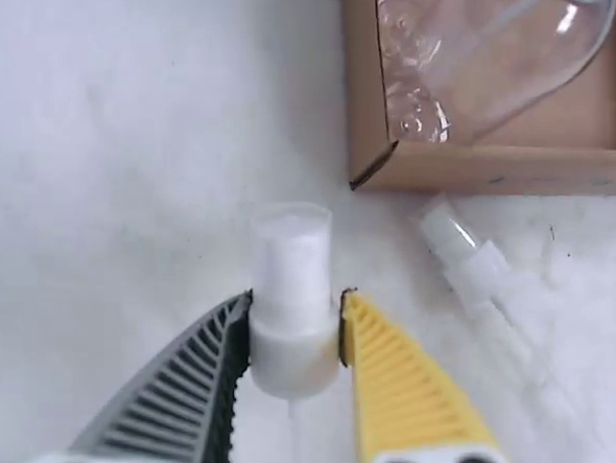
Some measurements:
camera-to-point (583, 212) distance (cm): 23.5
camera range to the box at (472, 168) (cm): 18.3
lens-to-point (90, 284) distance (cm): 19.0
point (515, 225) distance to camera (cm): 22.9
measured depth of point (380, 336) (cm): 11.7
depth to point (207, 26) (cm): 22.1
